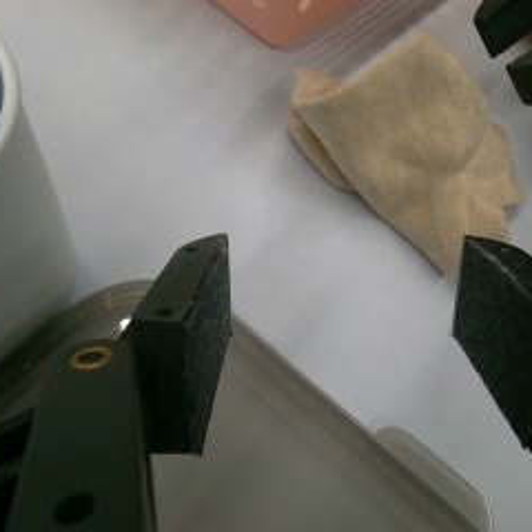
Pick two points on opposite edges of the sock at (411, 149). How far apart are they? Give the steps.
Actual size ≈ 5.5 cm
Edge pixels: (358, 192), (481, 94)
Size in the image = √((481 - 358)² + (192 - 94)²) = 157 px
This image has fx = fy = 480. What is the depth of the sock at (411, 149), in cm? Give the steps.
Distance = focal length · actual size / size in the image = 480 · 5.5 / 157 = 16.8 cm
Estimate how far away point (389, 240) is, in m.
0.185
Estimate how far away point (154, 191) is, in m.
0.176
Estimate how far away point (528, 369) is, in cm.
7.8
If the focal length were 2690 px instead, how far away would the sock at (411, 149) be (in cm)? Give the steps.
Distance = focal length · actual size / size in the image = 2690 · 5.5 / 157 = 94.2 cm
